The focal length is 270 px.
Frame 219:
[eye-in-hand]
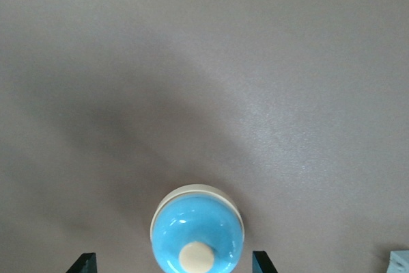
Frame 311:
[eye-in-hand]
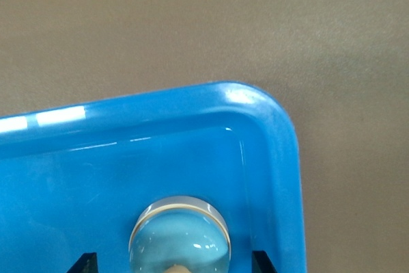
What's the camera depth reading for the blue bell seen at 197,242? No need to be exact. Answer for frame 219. It's 147 millimetres away.
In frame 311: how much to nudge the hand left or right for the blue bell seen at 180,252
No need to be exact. Approximately 5 millimetres to the right.
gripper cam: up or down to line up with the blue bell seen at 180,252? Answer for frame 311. Up, in the camera frame.
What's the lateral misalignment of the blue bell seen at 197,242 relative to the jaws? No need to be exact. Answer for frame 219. Looks like 14 millimetres to the right.
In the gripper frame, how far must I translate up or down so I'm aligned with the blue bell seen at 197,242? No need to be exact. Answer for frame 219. Target offset 16 millimetres up.
